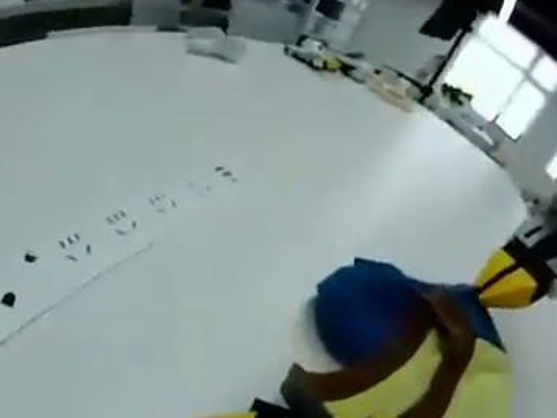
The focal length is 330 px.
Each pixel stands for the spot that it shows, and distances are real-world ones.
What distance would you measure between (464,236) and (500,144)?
5505 mm

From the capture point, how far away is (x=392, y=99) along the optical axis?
1.155 meters

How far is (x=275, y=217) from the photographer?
30.3 cm

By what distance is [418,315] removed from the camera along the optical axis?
0.199 m

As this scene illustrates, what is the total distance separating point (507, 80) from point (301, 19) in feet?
11.810

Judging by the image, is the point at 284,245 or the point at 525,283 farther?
the point at 284,245

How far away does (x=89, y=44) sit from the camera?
0.535 meters

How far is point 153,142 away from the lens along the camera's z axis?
325 millimetres

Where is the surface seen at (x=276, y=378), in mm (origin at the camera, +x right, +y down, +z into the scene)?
(-2, 99, 177)

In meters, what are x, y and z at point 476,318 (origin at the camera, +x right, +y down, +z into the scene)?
(0.133, 0.070, 0.184)

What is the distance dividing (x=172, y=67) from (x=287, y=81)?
291mm

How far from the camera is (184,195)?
0.278 meters

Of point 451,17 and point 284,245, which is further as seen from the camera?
point 451,17

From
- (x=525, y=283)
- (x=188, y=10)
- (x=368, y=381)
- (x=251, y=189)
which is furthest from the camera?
(x=188, y=10)

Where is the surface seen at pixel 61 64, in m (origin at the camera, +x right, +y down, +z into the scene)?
(-0.353, -0.251, 0.418)

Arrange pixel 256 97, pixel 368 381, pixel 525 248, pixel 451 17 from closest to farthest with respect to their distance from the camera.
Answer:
pixel 368 381 → pixel 525 248 → pixel 256 97 → pixel 451 17

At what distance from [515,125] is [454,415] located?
5946 millimetres

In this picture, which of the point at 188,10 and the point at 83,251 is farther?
the point at 188,10

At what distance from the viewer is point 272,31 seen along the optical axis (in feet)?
4.271

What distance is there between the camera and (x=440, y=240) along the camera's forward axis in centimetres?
41.8

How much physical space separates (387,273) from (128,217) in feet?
0.661

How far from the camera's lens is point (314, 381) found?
158 mm

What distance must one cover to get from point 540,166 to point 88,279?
6282mm
